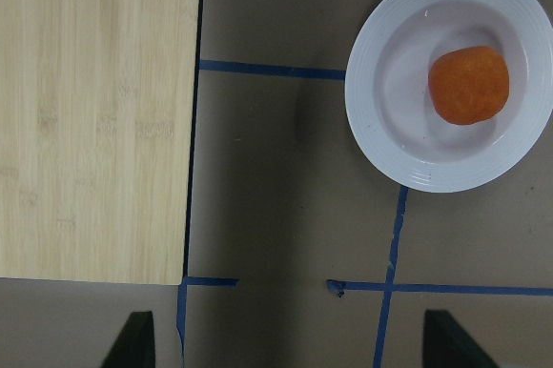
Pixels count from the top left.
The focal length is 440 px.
Sideways and up-down adjustment to point the claw at the plate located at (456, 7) in cm? -> right by 19.1 centimetres; up by 18.2 centimetres
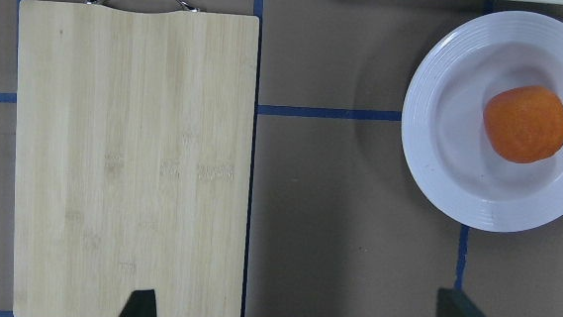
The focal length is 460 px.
Sideways and up-down adjustment to point the claw at the orange in cm? -> right by 23.6 centimetres; up by 4.7 centimetres
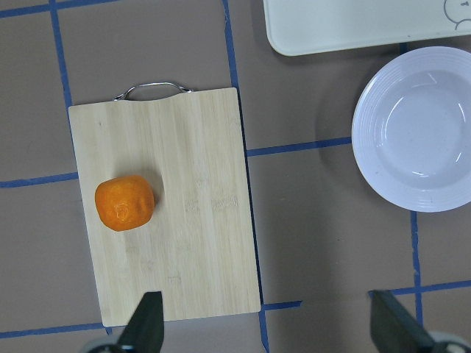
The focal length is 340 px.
Sideways and up-down adjustment to point the claw at the plate located at (411, 129) in cm? -> right by 23.5 centimetres; up by 9.2 centimetres
